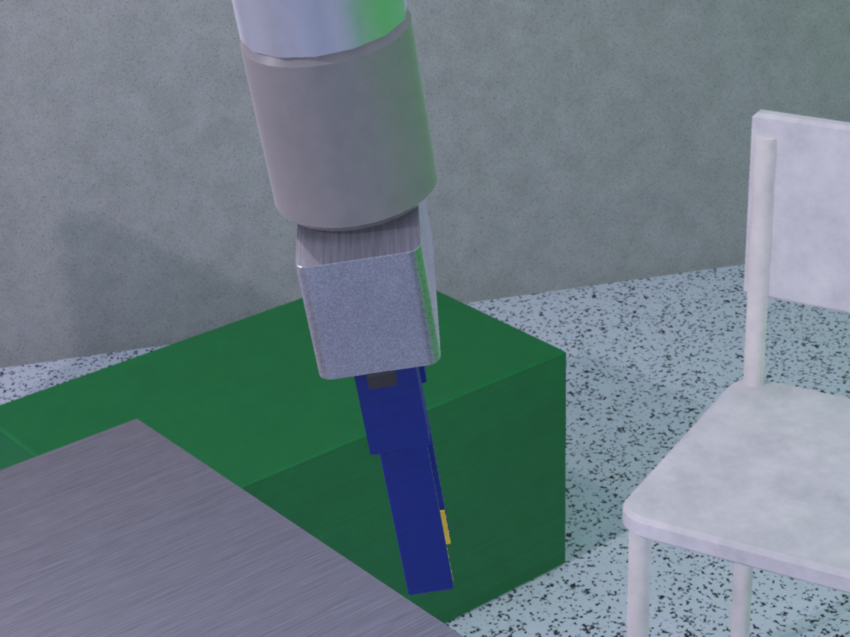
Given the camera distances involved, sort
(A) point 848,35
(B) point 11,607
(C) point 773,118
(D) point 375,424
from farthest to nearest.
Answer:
(A) point 848,35
(C) point 773,118
(B) point 11,607
(D) point 375,424

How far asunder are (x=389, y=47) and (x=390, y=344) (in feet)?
0.330

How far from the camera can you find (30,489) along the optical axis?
4.619ft

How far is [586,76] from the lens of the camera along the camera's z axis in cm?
378.3

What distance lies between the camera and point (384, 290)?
0.621 m

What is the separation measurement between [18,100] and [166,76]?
11.00 inches

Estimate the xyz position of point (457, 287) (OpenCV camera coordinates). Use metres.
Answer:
(0.069, -0.065, 3.906)

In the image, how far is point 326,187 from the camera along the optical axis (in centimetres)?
62.1

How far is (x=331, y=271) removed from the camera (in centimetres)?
61.6

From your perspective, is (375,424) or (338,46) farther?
(375,424)

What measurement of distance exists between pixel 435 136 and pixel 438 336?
10.273 ft

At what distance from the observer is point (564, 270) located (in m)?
3.956

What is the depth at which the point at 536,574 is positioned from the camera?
2.971 meters

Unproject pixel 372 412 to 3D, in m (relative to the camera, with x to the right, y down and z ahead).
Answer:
(-0.019, 0.034, 0.667)

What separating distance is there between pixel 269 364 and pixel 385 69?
2.240 metres

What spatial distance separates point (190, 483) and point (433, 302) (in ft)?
2.623

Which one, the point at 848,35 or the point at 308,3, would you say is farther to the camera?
the point at 848,35

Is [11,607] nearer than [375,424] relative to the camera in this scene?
No

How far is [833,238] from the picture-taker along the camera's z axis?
242.8 cm

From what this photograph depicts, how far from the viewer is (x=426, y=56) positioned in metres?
3.675

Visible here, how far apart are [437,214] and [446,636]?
263.7 centimetres

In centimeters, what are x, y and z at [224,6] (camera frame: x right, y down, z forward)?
(-37.9, -59.1, 352.8)

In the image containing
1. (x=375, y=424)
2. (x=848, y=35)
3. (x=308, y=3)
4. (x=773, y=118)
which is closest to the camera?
(x=308, y=3)
